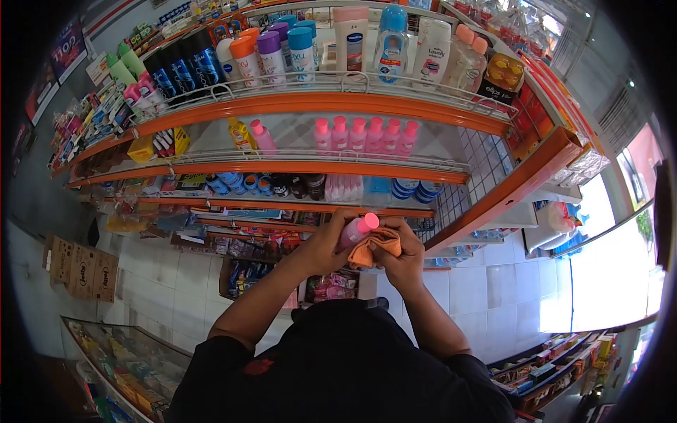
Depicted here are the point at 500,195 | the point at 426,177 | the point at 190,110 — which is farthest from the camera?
the point at 426,177

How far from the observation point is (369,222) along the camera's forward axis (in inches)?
12.39

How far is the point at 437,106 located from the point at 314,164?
1.155 ft

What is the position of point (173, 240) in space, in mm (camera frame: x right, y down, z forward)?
(-1514, 232, 1559)

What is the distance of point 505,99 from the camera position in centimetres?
27.2

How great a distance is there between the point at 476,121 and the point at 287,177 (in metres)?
0.56

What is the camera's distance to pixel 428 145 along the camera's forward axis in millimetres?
518

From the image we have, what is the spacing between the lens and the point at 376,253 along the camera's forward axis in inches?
13.55

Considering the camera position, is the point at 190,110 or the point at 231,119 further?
the point at 231,119

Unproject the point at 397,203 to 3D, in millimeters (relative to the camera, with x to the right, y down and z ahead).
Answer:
(195, -39, 711)

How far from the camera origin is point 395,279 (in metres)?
0.35

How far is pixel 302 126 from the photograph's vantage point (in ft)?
1.77

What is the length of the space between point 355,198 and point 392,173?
199 millimetres

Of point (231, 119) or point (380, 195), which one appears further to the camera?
point (380, 195)

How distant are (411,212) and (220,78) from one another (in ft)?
2.24

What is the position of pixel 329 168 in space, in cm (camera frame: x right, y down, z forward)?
(-2.5, -12.2, 56.8)

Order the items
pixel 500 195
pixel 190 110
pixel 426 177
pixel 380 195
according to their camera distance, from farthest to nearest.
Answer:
pixel 380 195
pixel 426 177
pixel 500 195
pixel 190 110

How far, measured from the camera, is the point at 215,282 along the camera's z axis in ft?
5.13

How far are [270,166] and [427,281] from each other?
56.94 inches

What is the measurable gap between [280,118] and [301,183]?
218 mm

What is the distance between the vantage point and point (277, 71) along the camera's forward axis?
286mm

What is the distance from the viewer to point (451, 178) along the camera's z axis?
0.50 m
